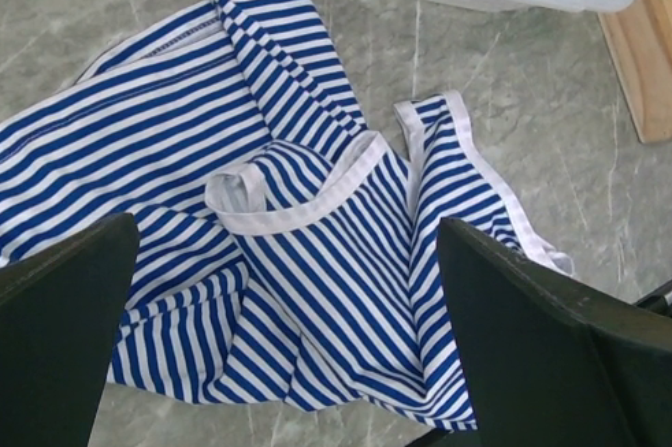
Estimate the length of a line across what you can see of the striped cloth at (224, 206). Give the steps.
Actual span ≈ 25.6 cm
Edge pixels: (144, 387), (314, 7)
Span in pixels = sqrt((314 - 144)^2 + (387 - 7)^2) = 416 px
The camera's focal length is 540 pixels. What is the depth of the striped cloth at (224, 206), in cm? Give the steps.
Distance from the camera = focal length * actual span / span in pixels = 540 * 25.6 / 416 = 33.2 cm
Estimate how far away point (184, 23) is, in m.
0.334
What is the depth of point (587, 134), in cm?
48.2
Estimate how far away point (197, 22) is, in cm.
33.7
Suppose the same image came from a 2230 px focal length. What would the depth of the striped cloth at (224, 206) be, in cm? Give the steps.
Distance from the camera = focal length * actual span / span in pixels = 2230 * 25.6 / 416 = 137.2 cm
